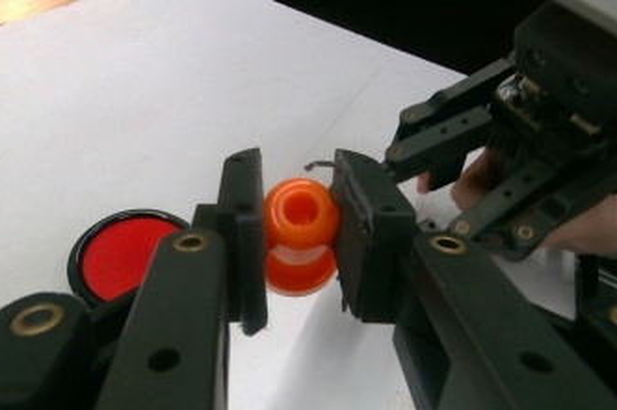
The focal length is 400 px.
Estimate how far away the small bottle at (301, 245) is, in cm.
10.3
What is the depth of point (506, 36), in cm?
50.0
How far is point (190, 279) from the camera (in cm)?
6.5
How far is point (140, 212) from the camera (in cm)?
22.3
